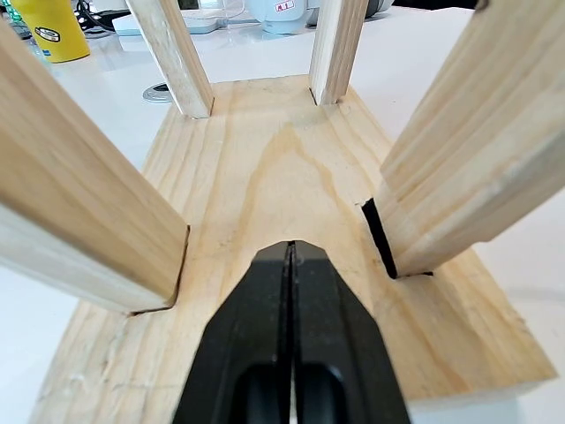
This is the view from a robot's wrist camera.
| the spot at pixel (206,164) vs the spot at pixel (527,169) farther | The spot at pixel (206,164). |
| the spot at pixel (476,193) depth | 69 mm. |
| depth order the spot at pixel (380,254) vs the spot at pixel (453,376) - farther | The spot at pixel (380,254). |
| nearer the camera, the spot at pixel (215,180) or the spot at pixel (214,90) | The spot at pixel (215,180). |
